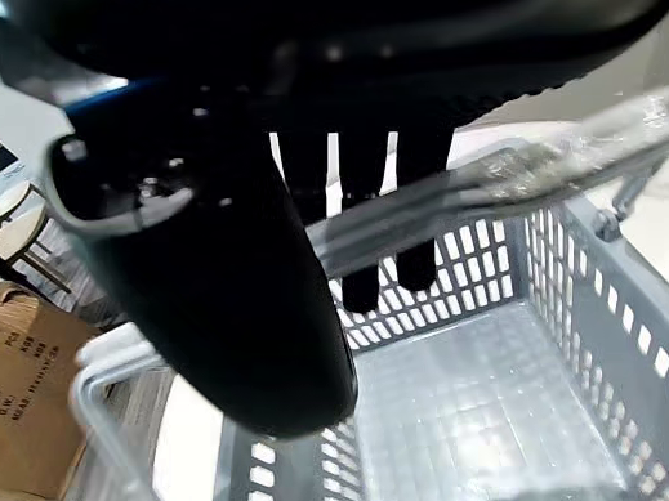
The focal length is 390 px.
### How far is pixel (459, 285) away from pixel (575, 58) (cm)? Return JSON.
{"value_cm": 35.2}

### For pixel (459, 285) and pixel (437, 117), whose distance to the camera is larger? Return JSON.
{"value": "pixel (459, 285)"}

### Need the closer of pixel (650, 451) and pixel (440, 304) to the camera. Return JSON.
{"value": "pixel (650, 451)"}

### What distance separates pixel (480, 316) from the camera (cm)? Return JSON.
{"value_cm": 41.0}

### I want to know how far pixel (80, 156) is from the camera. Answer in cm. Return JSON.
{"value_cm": 5.6}

